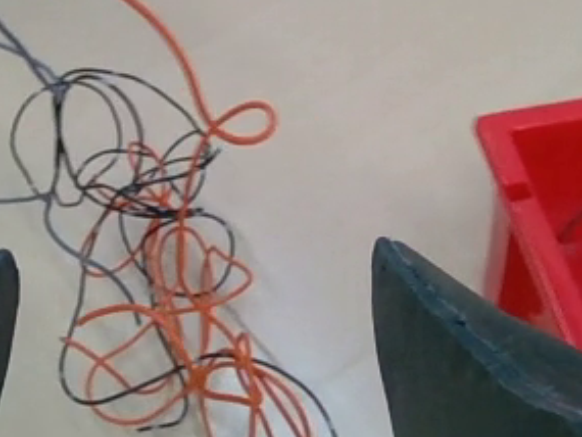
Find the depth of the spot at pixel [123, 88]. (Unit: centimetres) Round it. 43 cm
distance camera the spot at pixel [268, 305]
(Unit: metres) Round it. 0.34 m
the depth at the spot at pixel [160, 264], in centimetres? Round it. 36 cm
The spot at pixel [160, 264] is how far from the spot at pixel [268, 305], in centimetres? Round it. 5 cm
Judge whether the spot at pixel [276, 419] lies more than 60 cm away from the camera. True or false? false
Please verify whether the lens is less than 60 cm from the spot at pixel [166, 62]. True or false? true
